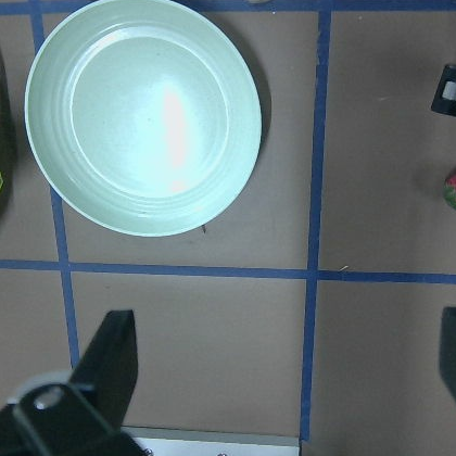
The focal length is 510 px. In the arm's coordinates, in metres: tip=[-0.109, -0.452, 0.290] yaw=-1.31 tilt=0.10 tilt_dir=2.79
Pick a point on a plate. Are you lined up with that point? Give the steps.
Plate: pixel (144, 114)
Spot straight below the gripper: (291, 143)
Gap right in the picture ≈ -0.123 m
Gap up in the picture ≈ 0.027 m
Picture right, in the arm's axes = (cos(yaw), sin(yaw)) = (cos(-1.31), sin(-1.31)) = (0.258, -0.966)
Picture up, in the arm's axes = (-sin(yaw), cos(yaw)) = (0.966, 0.258)
Move = gap right · picture right + gap up · picture up = -0.123 · (0.258, -0.966) + 0.027 · (0.966, 0.258) = (-0.006, 0.126) m
Goal = tip + move = (-0.109, -0.452) + (-0.006, 0.126) = (-0.115, -0.326) m
Length of the move = √((-0.006)² + 0.126²) = 0.126 m
Lined up (within 0.02 m)? 0.126 ≥ 0.02, so no
